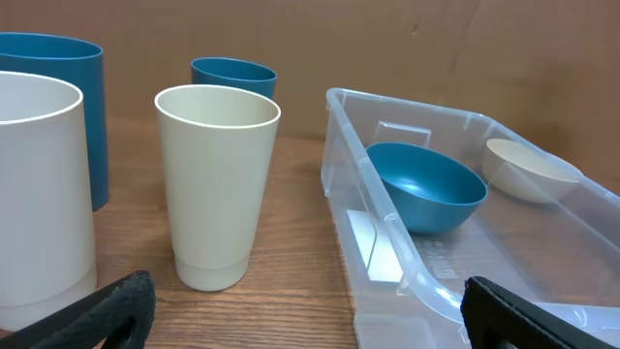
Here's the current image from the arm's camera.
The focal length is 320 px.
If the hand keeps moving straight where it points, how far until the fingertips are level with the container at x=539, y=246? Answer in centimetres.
roughly 23.2 centimetres
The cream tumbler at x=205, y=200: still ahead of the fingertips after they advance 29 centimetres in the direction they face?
no
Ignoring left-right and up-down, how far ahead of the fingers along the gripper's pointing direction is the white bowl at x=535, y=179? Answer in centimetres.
roughly 28.3 centimetres
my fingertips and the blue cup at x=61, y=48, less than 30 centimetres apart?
no
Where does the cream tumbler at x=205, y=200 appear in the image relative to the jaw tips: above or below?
above
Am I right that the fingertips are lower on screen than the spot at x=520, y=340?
no
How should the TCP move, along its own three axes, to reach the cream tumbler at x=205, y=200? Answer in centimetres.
left by 7.5 centimetres / down by 4.3 centimetres / forward by 12.5 centimetres
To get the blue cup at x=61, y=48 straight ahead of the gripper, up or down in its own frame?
up
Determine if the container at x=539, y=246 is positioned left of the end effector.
no
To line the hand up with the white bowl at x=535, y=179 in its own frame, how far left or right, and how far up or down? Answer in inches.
right by 11.2 inches / down by 4.2 inches
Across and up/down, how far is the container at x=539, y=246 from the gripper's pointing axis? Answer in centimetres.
right by 27.7 centimetres / down by 17.1 centimetres
